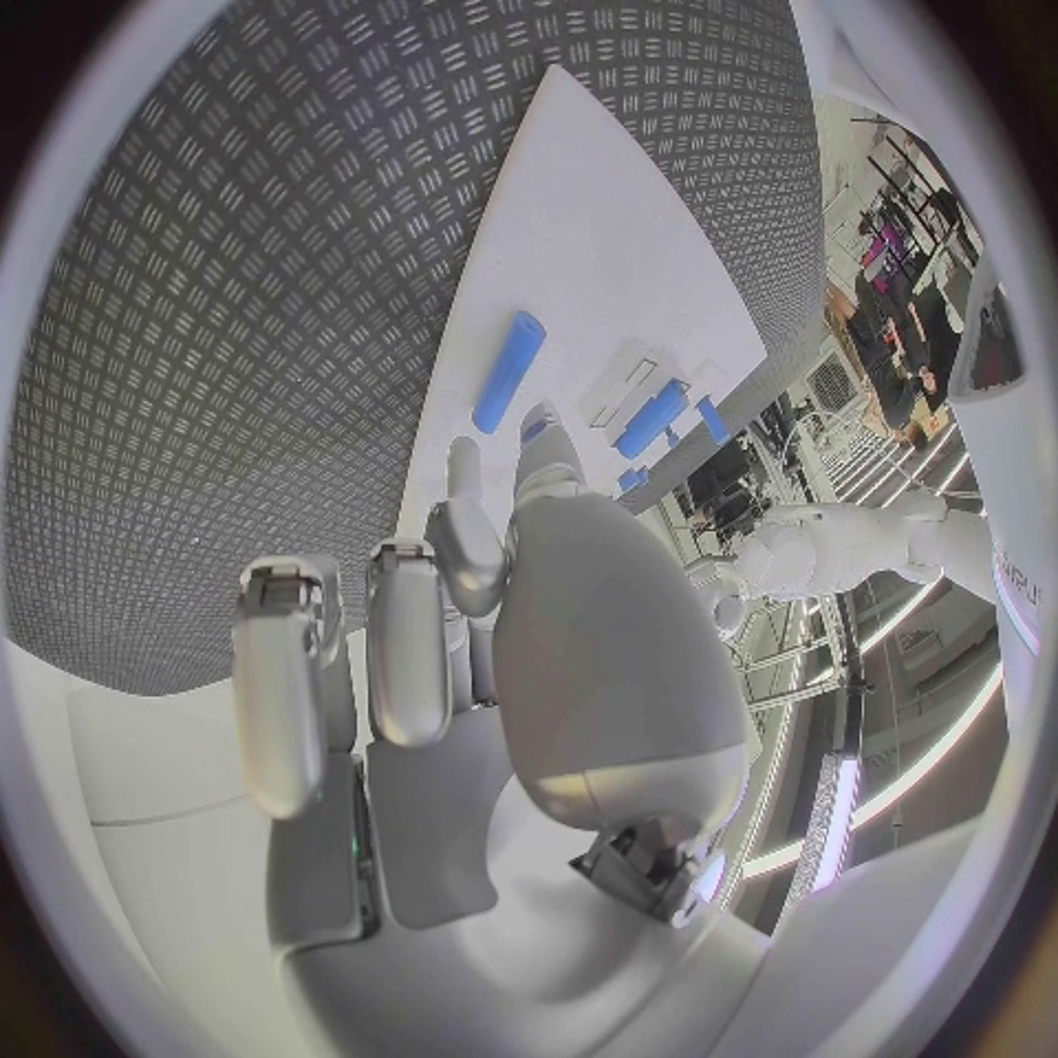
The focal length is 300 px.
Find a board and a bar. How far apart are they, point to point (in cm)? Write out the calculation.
Board: at (563, 245), depth ~ 9.7 cm
Bar: at (510, 371), depth ~ 12.4 cm
Offset in the image plane ~ 4.1 cm
Depth offset = 12.4 - 9.7 = 2.7 cm
Total distance = sqrt(offset in the image plane**2 + depth offset**2) = sqrt(4.1**2 + 2.7**2) = 4.9 cm
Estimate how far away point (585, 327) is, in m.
0.138
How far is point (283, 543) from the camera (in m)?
0.157
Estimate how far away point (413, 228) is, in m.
0.072
